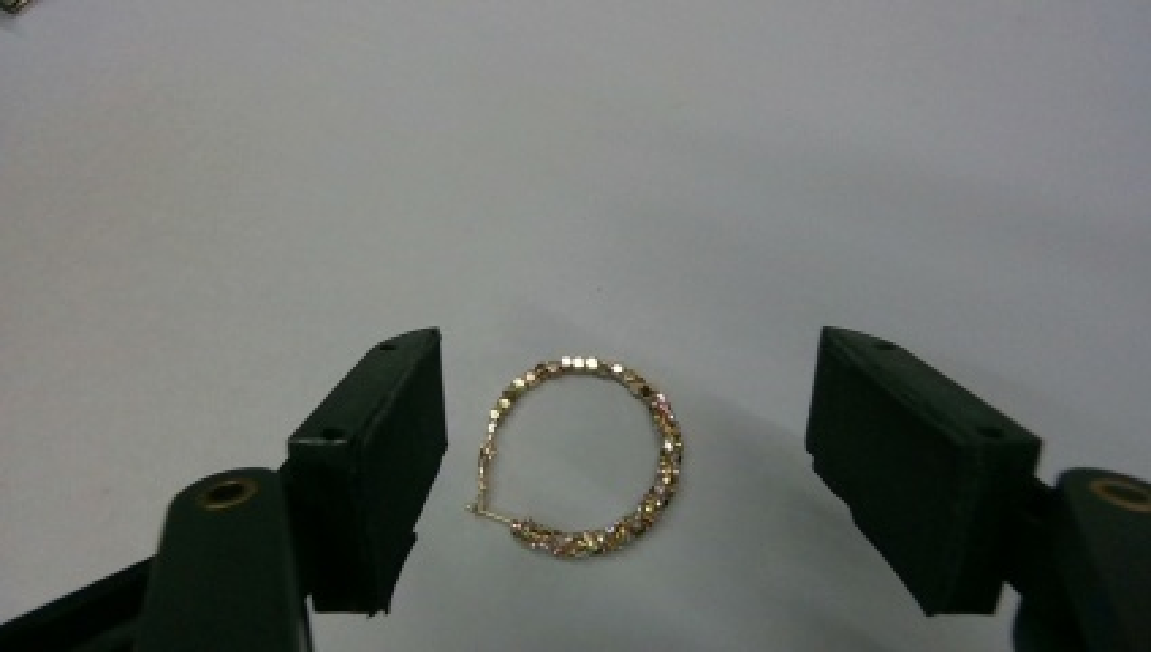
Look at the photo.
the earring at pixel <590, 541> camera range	5 in
